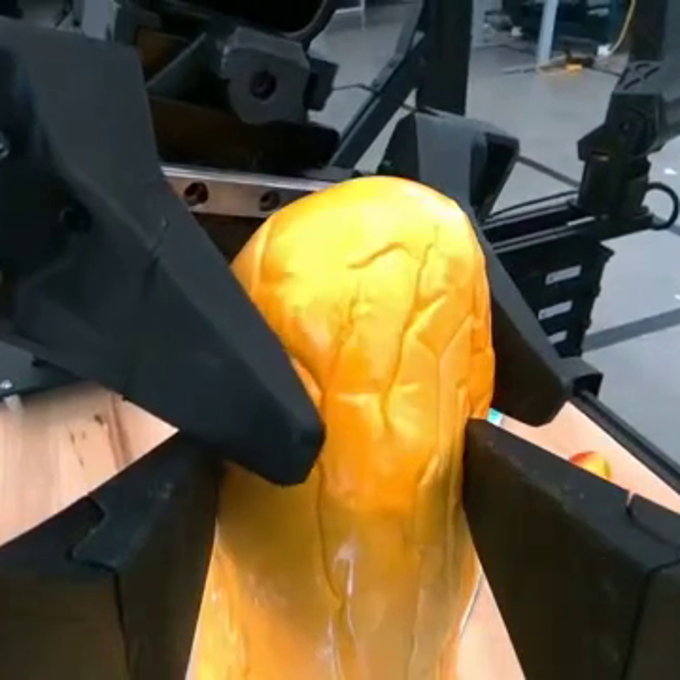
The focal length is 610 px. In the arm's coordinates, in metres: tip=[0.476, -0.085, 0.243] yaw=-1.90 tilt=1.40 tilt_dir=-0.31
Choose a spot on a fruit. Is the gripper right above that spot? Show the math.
Fruit: pixel (342, 582)
Where the gripper would land: (343, 452)
Gap right in the picture ≈ -0.002 m
Gap up in the picture ≈ -0.020 m
Picture right, in the arm's axes = (cos(yaw), sin(yaw)) = (cos(-1.90), sin(-1.90)) = (-0.323, -0.946)
Picture up, in the arm's axes = (-sin(yaw), cos(yaw)) = (0.946, -0.323)
Move = gap right × picture right + gap up × picture up = -0.002 × (-0.323, -0.946) + (-0.020) × (0.946, -0.323) = (-0.018, 0.008) m
Goal = tip + move = (0.476, -0.085) + (-0.018, 0.008) = (0.458, -0.077) m
Distance to move = √((-0.018)² + 0.008²) = 0.01970 m
Lined up (within 0.02 m)? 0.01970 < 0.02, so yes
